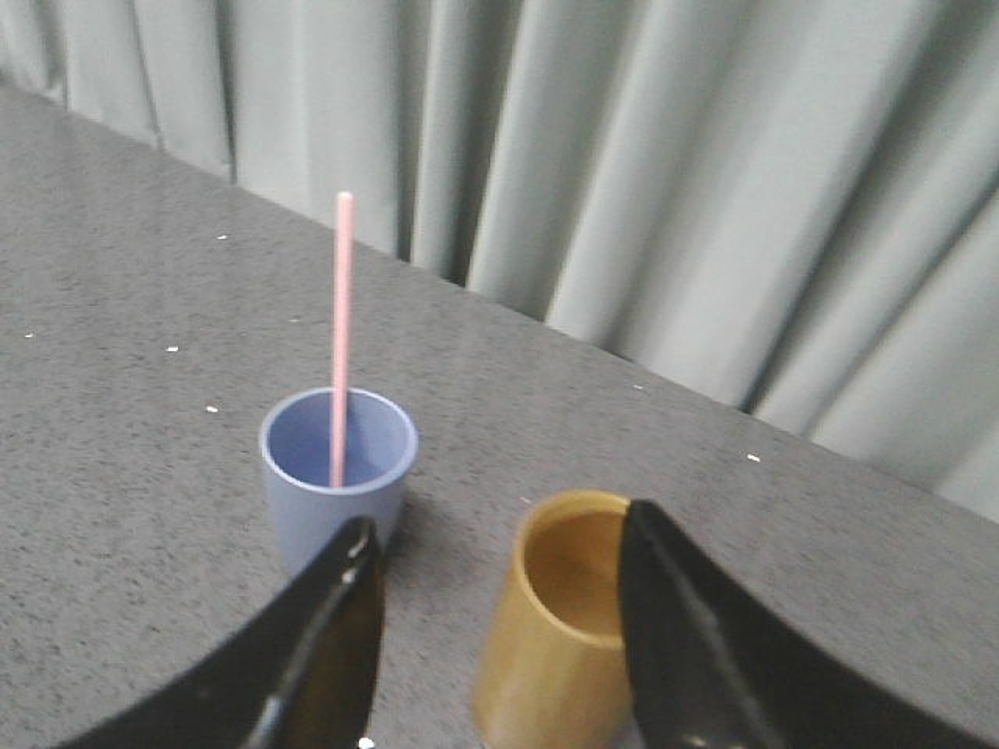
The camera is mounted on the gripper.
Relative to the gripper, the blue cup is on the left.
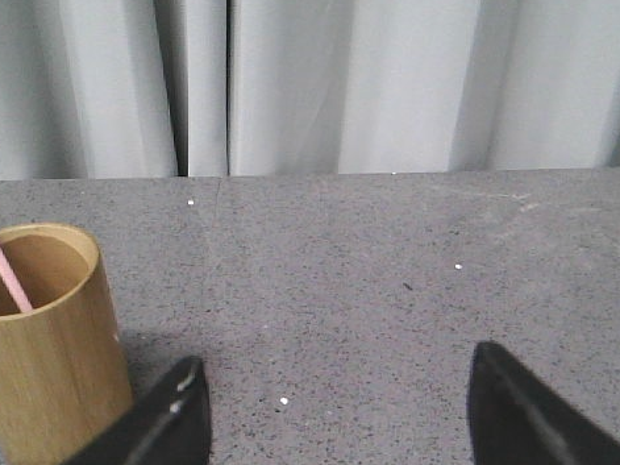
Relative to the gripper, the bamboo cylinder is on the left.
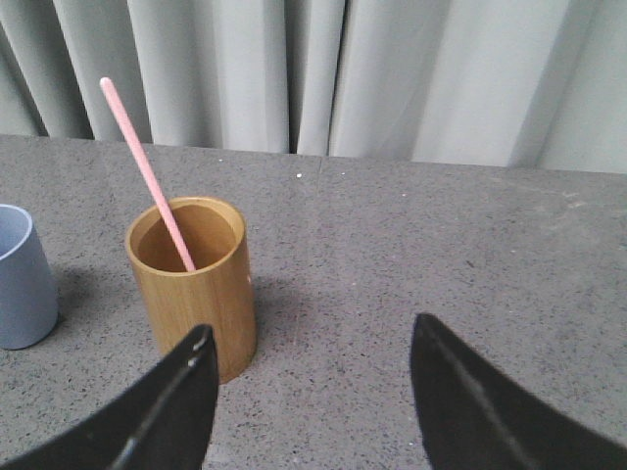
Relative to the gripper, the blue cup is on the left.
